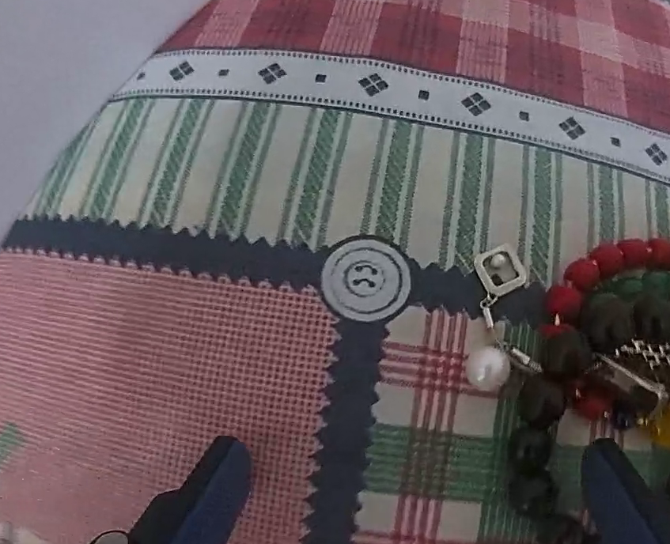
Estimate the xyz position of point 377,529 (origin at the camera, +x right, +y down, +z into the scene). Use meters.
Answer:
(0.009, 0.063, 0.107)

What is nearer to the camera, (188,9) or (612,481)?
(612,481)

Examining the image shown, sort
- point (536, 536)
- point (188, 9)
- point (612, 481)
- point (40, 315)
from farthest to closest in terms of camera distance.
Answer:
point (188, 9) → point (40, 315) → point (536, 536) → point (612, 481)

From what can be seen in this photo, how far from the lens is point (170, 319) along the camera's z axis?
0.126 meters

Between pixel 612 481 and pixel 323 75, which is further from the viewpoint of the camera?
pixel 323 75

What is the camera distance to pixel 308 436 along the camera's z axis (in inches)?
4.54

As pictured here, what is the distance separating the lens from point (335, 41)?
0.151m

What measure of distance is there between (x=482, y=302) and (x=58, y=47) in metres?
0.144

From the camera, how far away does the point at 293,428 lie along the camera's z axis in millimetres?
116

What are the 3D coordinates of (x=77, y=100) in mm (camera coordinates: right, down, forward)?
(-86, -57, 139)

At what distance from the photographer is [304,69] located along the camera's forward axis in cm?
14.8

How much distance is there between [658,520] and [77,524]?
142mm

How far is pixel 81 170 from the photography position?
5.58 inches

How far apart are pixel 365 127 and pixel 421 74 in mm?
28

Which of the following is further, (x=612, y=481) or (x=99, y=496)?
(x=99, y=496)

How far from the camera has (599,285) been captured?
118 mm

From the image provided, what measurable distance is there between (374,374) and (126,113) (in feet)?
0.379

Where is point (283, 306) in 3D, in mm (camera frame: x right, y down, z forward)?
(-13, 9, 125)

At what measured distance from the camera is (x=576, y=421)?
0.113 metres

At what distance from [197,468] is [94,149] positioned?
10.7 centimetres

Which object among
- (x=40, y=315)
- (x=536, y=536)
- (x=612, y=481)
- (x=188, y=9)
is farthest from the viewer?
(x=188, y=9)

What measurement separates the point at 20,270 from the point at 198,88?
0.267ft

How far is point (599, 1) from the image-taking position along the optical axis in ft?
0.519
